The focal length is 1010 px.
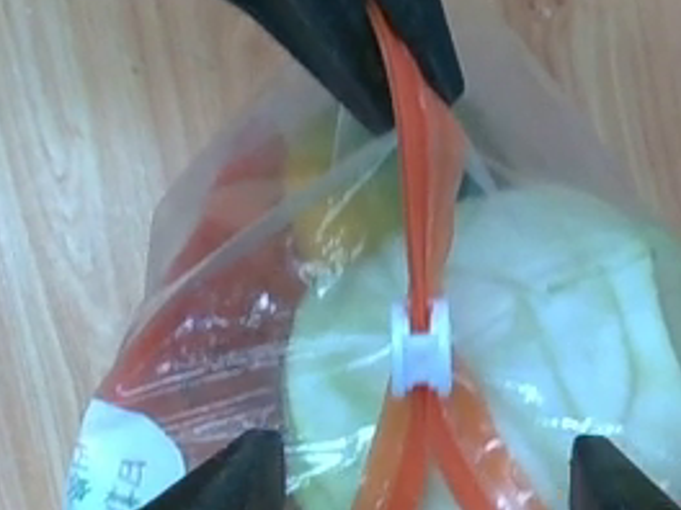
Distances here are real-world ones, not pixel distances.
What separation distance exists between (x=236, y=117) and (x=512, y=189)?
0.212 metres

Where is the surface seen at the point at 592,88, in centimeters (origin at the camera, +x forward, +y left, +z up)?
(38.9, -9.9, 6.5)

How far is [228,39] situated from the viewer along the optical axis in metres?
0.390

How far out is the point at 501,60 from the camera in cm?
38.1

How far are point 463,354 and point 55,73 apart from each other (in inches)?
10.54

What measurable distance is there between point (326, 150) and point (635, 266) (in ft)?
0.204

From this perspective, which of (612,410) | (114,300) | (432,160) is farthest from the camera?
(114,300)

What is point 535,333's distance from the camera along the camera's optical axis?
0.560 feet

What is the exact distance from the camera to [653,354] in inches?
6.90

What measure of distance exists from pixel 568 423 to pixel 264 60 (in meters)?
0.254

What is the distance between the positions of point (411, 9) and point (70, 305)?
0.266 meters

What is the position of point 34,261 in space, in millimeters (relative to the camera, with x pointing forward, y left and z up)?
(380, 109, -3)

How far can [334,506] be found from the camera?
0.553 feet

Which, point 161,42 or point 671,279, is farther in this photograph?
point 161,42

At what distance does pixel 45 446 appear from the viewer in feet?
1.222

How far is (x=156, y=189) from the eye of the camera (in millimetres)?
383

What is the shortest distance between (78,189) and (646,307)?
0.842 ft

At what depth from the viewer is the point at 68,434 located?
0.373 m

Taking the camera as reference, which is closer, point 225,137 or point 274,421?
point 274,421

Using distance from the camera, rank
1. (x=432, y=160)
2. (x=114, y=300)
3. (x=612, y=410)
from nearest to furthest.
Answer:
1. (x=432, y=160)
2. (x=612, y=410)
3. (x=114, y=300)

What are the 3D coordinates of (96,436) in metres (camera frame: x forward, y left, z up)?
(0.183, 0.043, -0.033)

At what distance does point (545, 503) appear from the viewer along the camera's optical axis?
0.162m

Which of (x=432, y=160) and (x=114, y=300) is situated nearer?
(x=432, y=160)
